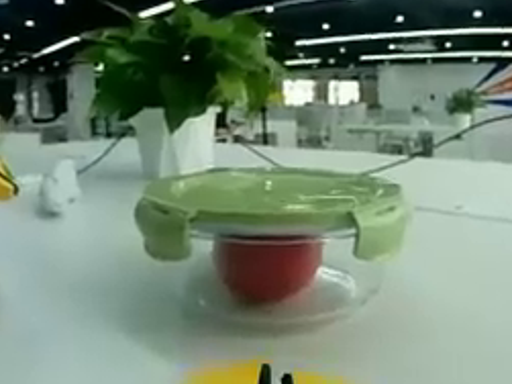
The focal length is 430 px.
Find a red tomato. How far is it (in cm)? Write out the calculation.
Pixel: (262, 272)
Opposite edges: (219, 271), (317, 271)
Apparent size = 317 - 219 = 98 px
True size ≈ 6.1 cm
Distance = focal length × true size / apparent size = 430 × 6.1 / 98 = 26.8 cm
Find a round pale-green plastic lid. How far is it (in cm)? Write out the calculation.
Pixel: (347, 203)
Opposite edges: (135, 212), (408, 215)
Apparent size = √((408 - 135)² + (215 - 212)²) = 273 px
True size ≈ 15.5 cm
Distance = focal length × true size / apparent size = 430 × 15.5 / 273 = 24.4 cm
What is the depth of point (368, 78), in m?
5.430
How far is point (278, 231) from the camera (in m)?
0.211
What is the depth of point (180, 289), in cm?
29.0
